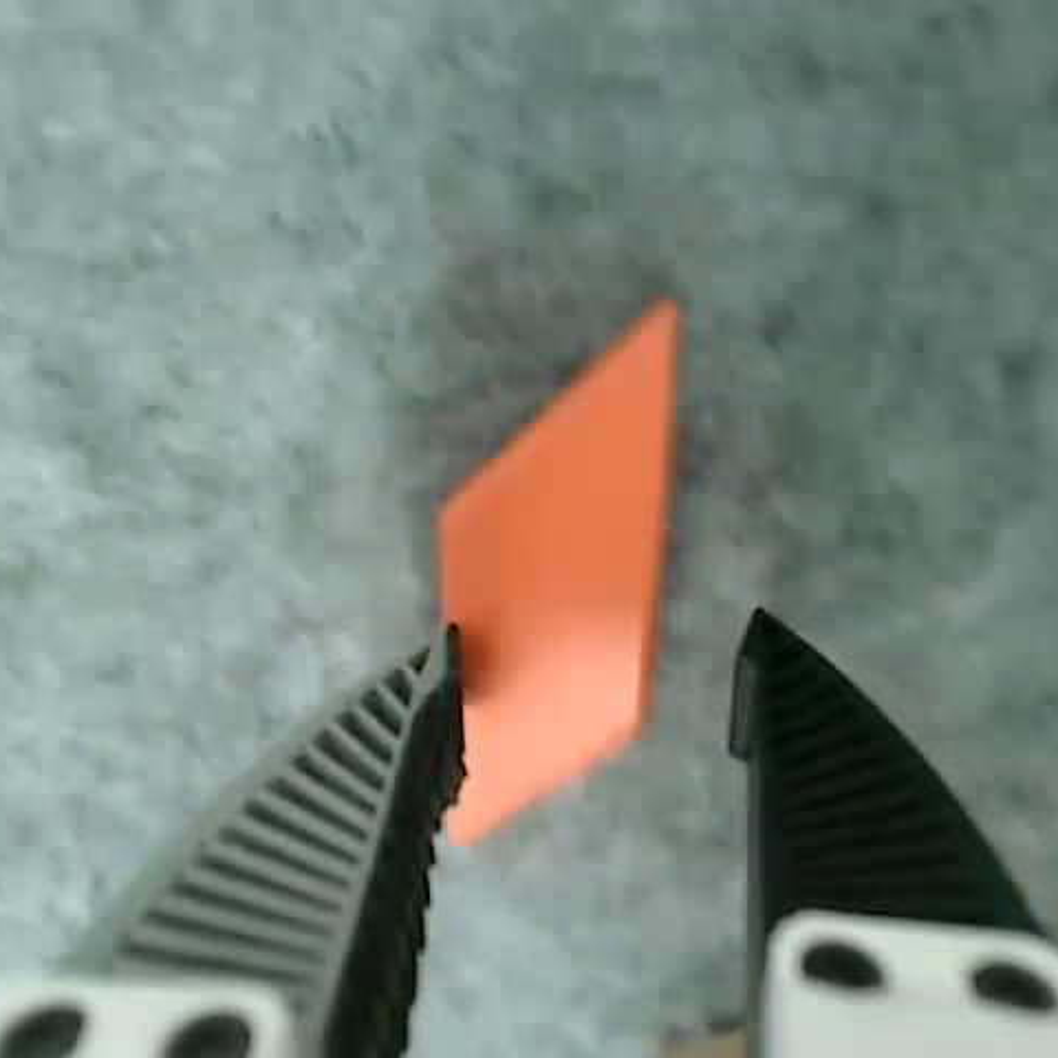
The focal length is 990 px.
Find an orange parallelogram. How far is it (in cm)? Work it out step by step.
Location: (558, 611)
Opposite edges: (441, 565), (659, 578)
Span in the image = sqrt((659 - 441)^2 + (578 - 565)^2) = 218 px
True span: about 2.5 cm
Depth = focal length * true span / span in the image = 990 * 2.5 / 218 = 11.4 cm
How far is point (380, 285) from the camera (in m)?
0.105
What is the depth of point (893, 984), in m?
0.072
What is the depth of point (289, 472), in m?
0.112
